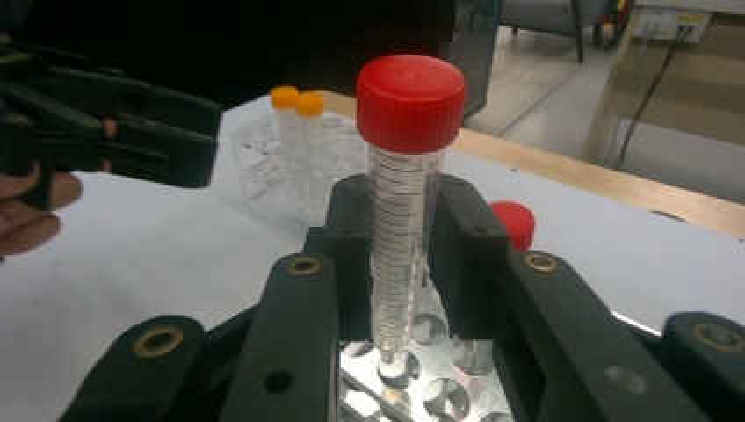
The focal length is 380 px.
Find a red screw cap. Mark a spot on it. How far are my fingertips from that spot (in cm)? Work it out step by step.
Where the fingertips would meet: pixel (402, 233), depth ≈ 11.2 cm
Red screw cap: pixel (410, 85), depth ≈ 6.1 cm
Forward = object depth − fingertip depth = 6.1 − 11.2 = -5.1 cm
Right of the fingertips ≈ -0.3 cm
Down from the fingertips ≈ -2.7 cm
Total distance = √(forward² + right² + down²) = √((-5.1)² + (-0.3)² + (-2.7)²) = 5.8 cm
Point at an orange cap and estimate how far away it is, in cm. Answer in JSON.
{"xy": [283, 94], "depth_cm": 28.5}
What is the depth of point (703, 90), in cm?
117.3
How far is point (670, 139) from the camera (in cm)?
194.6
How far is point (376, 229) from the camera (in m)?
0.083
